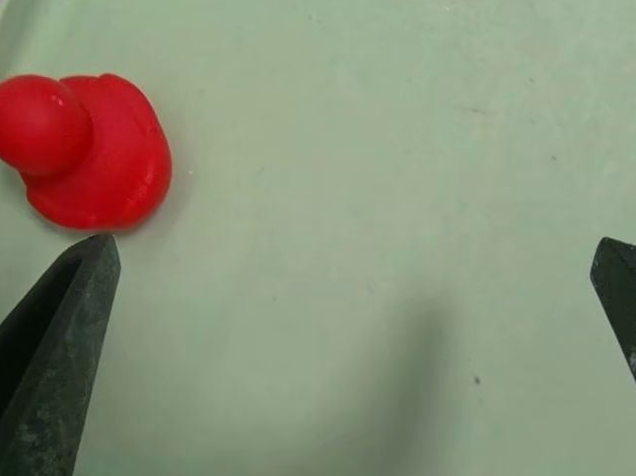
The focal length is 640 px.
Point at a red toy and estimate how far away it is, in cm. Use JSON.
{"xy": [72, 129], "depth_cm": 16.9}
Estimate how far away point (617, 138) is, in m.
0.181
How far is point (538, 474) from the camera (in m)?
0.184
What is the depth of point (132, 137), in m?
0.180
